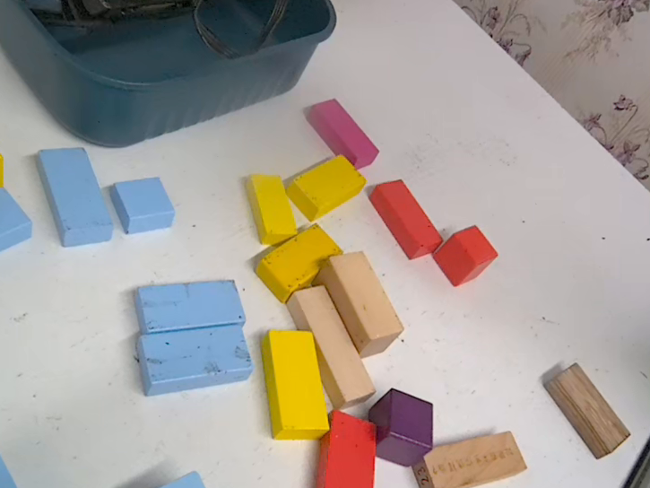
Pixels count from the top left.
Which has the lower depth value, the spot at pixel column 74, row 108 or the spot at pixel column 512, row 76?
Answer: the spot at pixel column 74, row 108
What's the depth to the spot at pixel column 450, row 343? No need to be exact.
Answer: 44cm
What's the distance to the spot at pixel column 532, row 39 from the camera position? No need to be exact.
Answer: 81cm
